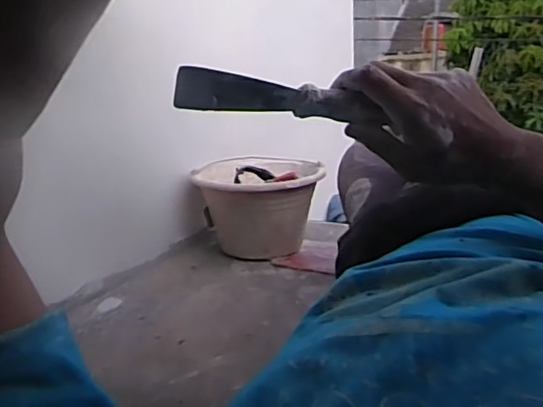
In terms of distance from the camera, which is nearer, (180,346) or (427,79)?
(427,79)

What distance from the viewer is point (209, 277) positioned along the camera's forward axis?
3.079ft

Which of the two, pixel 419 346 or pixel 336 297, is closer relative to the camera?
pixel 419 346

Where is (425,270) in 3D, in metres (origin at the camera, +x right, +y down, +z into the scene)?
(0.109, 0.047, 0.386)

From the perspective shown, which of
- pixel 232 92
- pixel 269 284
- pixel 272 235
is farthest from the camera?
pixel 272 235

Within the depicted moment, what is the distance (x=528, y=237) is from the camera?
42.0 centimetres

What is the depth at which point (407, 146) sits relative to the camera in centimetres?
42.3

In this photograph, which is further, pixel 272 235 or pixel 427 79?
pixel 272 235

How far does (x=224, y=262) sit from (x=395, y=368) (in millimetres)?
741

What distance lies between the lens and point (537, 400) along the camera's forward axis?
0.783 ft

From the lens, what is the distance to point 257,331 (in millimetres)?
734

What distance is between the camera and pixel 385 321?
1.042 feet

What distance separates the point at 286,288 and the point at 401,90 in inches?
20.45

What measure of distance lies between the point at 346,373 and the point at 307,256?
729mm

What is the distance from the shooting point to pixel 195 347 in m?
0.72

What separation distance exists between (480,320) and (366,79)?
0.20 meters

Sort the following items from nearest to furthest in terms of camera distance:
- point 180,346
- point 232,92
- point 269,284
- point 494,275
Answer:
point 494,275
point 232,92
point 180,346
point 269,284

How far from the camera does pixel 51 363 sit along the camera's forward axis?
255 mm

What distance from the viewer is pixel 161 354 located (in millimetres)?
700

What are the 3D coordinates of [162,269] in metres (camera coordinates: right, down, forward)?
(-0.194, 0.118, 0.976)

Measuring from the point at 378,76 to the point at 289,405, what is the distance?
244mm

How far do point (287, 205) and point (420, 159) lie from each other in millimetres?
571

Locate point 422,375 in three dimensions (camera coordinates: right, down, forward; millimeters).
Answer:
(77, 88, 280)
